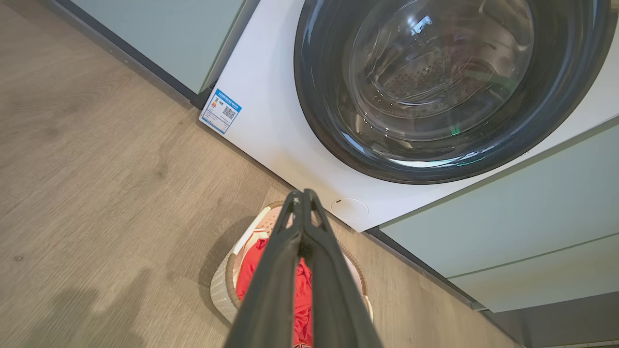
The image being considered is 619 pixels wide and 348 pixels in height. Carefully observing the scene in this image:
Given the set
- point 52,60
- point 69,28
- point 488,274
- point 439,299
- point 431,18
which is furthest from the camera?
point 439,299

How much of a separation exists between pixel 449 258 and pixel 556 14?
76.2 cm

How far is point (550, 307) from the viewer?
1040mm

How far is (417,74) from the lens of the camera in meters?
0.442

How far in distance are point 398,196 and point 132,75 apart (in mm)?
761

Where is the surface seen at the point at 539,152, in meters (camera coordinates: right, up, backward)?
(0.483, 0.030, -0.474)

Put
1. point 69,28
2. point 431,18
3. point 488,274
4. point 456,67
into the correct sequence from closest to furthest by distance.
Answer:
point 431,18 → point 456,67 → point 69,28 → point 488,274

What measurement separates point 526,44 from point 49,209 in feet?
2.627

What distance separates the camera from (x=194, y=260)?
0.470m

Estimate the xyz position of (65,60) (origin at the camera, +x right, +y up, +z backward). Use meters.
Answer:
(-0.547, 0.239, -0.507)

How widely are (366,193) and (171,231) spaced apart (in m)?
0.473

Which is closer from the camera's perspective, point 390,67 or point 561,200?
point 390,67

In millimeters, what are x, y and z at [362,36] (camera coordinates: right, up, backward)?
(97, 229, -415)

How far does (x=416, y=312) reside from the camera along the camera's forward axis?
2.696ft

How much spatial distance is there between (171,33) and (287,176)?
428 mm

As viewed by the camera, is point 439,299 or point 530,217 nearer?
point 530,217

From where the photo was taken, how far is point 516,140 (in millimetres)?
424

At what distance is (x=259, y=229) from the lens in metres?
0.511

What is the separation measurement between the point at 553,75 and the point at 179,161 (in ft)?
2.387

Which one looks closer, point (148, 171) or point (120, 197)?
point (120, 197)

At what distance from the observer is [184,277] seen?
44.2 centimetres

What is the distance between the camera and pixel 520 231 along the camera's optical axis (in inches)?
25.95

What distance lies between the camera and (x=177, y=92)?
0.654 meters
